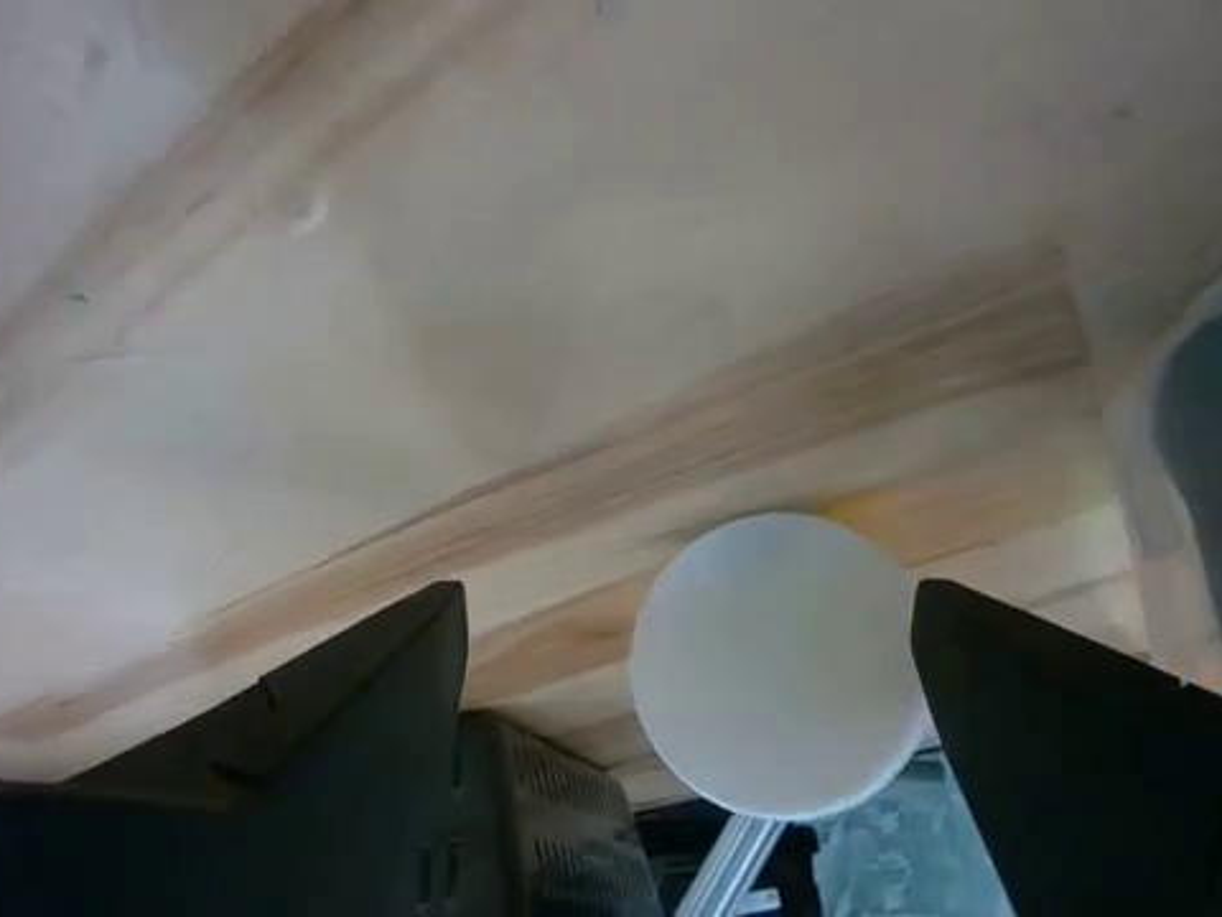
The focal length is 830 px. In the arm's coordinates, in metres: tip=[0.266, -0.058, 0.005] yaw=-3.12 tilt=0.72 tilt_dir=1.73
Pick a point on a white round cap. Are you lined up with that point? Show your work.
White round cap: at (780, 663)
Going straight down, the gripper lands at: (673, 475)
Offset right in the picture ≈ 0.013 m
Offset up in the picture ≈ -0.015 m
Picture right, in the arm's axes = (cos(yaw), sin(yaw)) = (cos(-3.12), sin(-3.12)) = (-1.000, -0.022)
Picture up, in the arm's axes = (-sin(yaw), cos(yaw)) = (0.022, -1.000)
Move = offset right · picture right + offset up · picture up = 0.013 · (-1.000, -0.022) + (-0.015) · (0.022, -1.000) = (-0.013, 0.015) m
Goal = tip + move = (0.266, -0.058) + (-0.013, 0.015) = (0.253, -0.043) m
Distance to move = √((-0.013)² + 0.015²) = 0.01985 m
Lined up (within 0.02 m)? 0.01985 < 0.02, so yes
